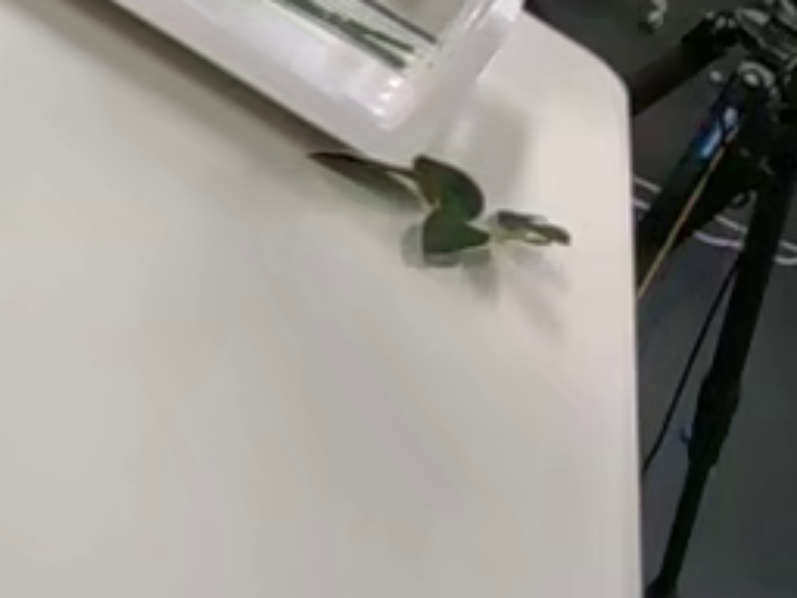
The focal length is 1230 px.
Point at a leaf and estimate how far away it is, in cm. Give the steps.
Location: (443, 188)
Opposite edges: (414, 173), (483, 207)
Size in the image = √((483 − 414)² + (207 − 173)²) = 77 px
Physical size ≈ 4.4 cm
Distance = focal length × physical size ÷ size in the image = 1230 × 4.4 ÷ 77 = 70.3 cm
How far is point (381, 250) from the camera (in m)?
0.618
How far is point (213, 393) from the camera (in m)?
0.468
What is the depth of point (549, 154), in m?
0.836
